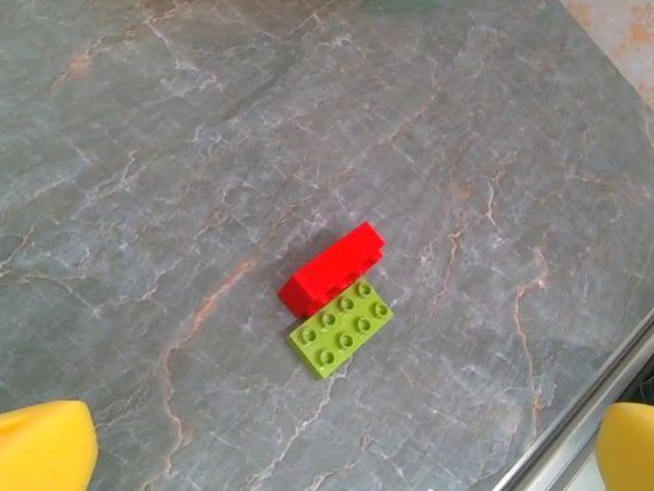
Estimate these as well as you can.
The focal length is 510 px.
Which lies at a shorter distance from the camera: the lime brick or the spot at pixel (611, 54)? the lime brick
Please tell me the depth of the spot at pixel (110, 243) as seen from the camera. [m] about 0.281 m
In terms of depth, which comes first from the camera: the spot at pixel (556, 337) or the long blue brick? not in the image
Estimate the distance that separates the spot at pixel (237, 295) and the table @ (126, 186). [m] about 0.091 m
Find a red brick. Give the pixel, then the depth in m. (332, 270), 0.290 m
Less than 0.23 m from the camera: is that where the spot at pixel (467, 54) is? no
